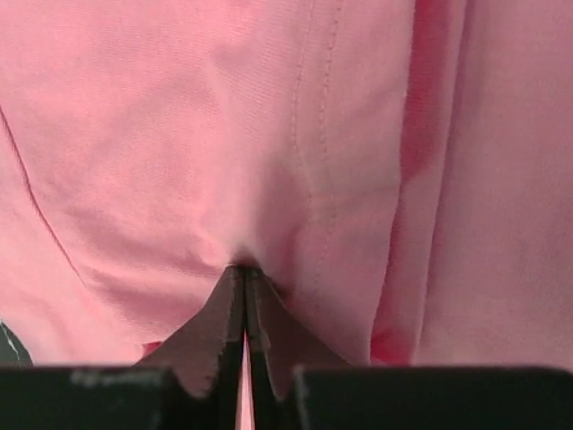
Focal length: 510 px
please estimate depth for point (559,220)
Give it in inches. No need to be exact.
~4 inches
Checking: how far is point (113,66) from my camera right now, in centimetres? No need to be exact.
~15 centimetres
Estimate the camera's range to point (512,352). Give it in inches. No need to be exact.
~5 inches
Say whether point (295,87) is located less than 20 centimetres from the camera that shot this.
Yes
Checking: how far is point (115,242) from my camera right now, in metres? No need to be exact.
~0.17 metres
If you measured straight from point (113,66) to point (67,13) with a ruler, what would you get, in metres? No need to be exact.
~0.02 metres
